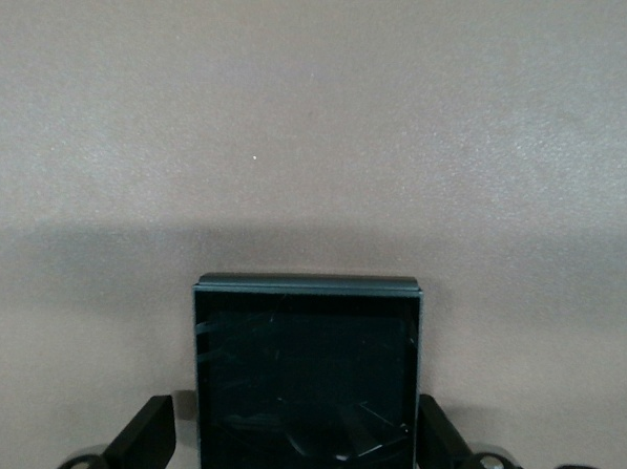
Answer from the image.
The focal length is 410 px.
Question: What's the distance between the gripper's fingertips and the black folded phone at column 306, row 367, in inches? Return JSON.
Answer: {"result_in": 1.7}

